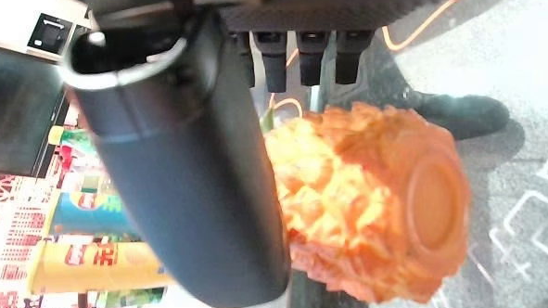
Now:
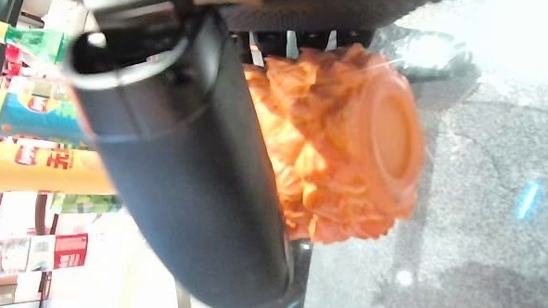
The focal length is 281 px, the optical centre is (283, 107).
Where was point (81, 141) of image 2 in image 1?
[124, 233]
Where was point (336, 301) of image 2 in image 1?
out of view
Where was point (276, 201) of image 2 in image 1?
on the gripper
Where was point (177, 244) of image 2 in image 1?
on the gripper
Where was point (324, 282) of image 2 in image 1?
out of view
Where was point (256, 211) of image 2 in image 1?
on the gripper
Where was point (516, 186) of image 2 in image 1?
out of view
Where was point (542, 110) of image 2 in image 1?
out of view
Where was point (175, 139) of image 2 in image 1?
on the gripper
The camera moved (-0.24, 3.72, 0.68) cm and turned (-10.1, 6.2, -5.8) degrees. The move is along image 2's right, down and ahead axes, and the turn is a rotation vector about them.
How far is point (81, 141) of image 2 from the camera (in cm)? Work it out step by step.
Same point in image 1: (124, 233)
Lens distortion: small
With the camera's turn undone = (124, 233) rotated by (10.1, -6.2, 5.8) degrees = (82, 166)
Parallax in y = 166 − 141 = 25 px
Pixels from centre = 166 − 107 = 59 px
Depth = (focal length × move down − pixels from centre × move ahead) ÷ parallax = (281 × 3.72 − 59 × 0.68) ÷ 25 = (1045.32 − 40.12) ÷ 25 = 1005.2 ÷ 25 = 40.2 cm
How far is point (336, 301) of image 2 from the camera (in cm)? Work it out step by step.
Same point in image 1: out of view, so can't triangulate
Depth by eye ≈ 18.8 cm
